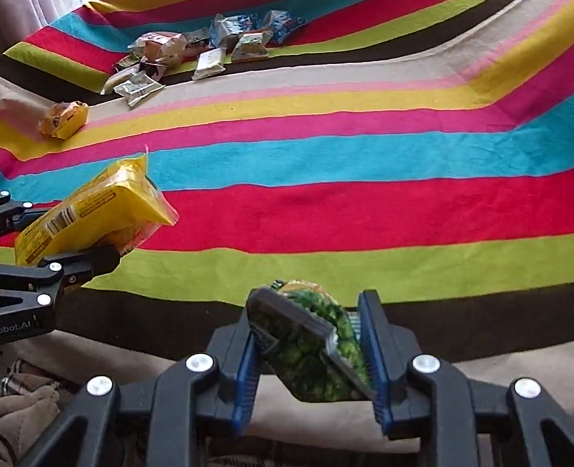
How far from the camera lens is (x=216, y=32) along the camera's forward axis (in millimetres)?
503

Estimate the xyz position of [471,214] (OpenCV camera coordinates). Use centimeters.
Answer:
(14.0, -1.3, 23.2)

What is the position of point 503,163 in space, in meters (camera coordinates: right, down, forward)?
(0.191, -0.060, 0.254)

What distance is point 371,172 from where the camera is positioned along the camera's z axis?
0.904 ft

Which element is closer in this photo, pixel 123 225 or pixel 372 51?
pixel 123 225

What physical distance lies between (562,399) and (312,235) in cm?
19.2

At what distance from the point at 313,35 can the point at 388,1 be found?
136 millimetres

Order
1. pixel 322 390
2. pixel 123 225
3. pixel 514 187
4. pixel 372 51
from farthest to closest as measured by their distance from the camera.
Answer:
pixel 372 51, pixel 514 187, pixel 123 225, pixel 322 390

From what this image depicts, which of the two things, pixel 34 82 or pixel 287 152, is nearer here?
pixel 287 152

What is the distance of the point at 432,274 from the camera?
20.1cm

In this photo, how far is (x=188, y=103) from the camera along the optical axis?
0.417 meters

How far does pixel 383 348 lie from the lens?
0.086m

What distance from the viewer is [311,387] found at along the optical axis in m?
0.097

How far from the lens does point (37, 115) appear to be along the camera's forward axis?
46.0 centimetres

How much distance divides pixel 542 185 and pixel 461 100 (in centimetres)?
14.2

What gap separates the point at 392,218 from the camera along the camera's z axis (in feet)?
0.807

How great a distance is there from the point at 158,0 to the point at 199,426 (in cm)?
71.5

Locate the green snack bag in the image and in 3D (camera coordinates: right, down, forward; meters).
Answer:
[315, 347], at (0.008, 0.033, 0.094)
